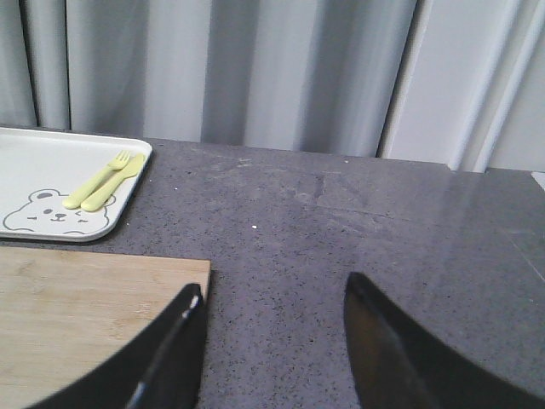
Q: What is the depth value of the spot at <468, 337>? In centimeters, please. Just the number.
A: 41.1
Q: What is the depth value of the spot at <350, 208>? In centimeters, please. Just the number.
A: 59.9
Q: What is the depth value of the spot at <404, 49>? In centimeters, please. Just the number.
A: 68.7
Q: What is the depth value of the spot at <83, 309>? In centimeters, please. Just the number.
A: 36.8
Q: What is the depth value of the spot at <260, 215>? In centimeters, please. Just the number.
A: 55.7
